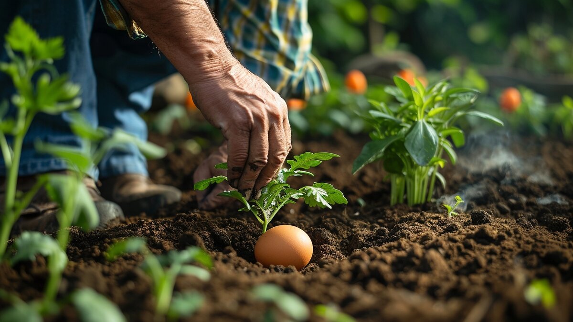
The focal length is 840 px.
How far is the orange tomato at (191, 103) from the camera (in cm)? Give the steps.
Edge pixels: (187, 92), (195, 111)
True span ≈ 4.5 cm
Span in the image = √((195 - 187)² + (111 - 92)²) = 21 px
Distance from the camera = focal length · true span / span in the image = 840 · 4.5 / 21 = 180.0 cm
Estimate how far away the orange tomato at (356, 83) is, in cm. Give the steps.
Edge pixels: (356, 69), (356, 93)
True span ≈ 5.3 cm
Span in the image = 93 - 69 = 24 px
Distance from the camera = focal length · true span / span in the image = 840 · 5.3 / 24 = 185.5 cm
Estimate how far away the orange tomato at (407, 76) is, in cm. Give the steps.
Edge pixels: (398, 72), (415, 85)
True span ≈ 4.5 cm
Span in the image = √((415 - 398)² + (85 - 72)²) = 21 px
Distance from the camera = focal length · true span / span in the image = 840 · 4.5 / 21 = 180.0 cm
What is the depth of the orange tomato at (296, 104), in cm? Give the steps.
Edge pixels: (286, 104), (306, 104)
True span ≈ 3.8 cm
Span in the image = 306 - 286 = 20 px
Distance from the camera = focal length · true span / span in the image = 840 · 3.8 / 20 = 159.6 cm
